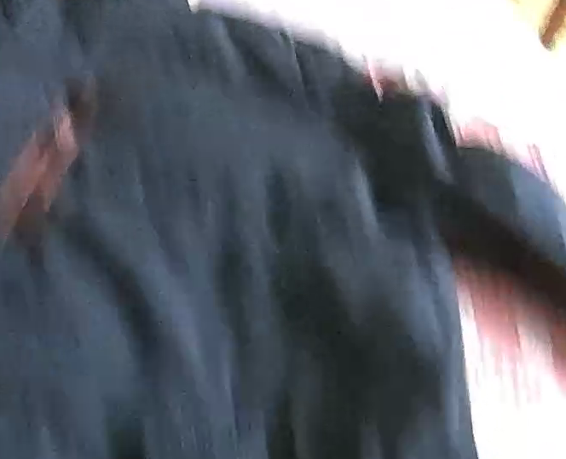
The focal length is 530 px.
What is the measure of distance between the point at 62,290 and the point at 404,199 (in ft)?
0.680

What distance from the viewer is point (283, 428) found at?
0.663ft

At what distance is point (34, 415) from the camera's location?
0.572ft

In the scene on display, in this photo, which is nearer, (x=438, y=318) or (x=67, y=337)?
(x=67, y=337)

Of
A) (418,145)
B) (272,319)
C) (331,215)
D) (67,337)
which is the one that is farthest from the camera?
(418,145)

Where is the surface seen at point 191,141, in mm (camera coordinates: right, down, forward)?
(-52, -52, 303)

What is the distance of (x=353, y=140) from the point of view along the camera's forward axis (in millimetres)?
351

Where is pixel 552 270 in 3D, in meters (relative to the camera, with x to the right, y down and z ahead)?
(0.191, 0.017, 0.332)

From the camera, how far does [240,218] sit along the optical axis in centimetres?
27.1

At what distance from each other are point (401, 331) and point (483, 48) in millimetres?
649

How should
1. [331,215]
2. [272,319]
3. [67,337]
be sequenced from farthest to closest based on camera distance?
1. [331,215]
2. [272,319]
3. [67,337]

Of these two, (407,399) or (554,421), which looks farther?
(554,421)

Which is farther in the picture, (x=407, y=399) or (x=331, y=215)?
(x=331, y=215)

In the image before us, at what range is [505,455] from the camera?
0.832ft

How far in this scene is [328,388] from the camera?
0.216 meters

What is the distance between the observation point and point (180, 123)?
0.314 metres

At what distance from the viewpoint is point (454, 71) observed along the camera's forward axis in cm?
61.8

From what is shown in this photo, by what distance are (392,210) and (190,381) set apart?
6.62 inches

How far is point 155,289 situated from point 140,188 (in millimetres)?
66

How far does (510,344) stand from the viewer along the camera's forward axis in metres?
0.310

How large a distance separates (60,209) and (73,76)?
0.135 meters

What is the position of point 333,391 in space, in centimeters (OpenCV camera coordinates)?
(2.3, 6.7, 21.5)

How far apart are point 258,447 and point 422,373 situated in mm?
85
